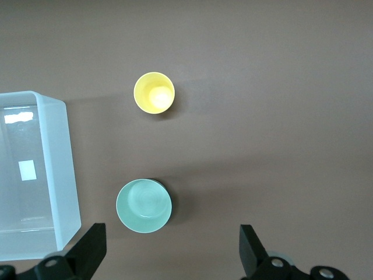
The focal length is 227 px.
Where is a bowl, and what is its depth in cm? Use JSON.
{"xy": [144, 206], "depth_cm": 52.7}
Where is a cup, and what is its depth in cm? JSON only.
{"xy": [154, 92], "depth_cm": 48.0}
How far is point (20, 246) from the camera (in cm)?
48.5
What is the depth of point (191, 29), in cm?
48.0
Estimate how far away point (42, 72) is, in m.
0.502
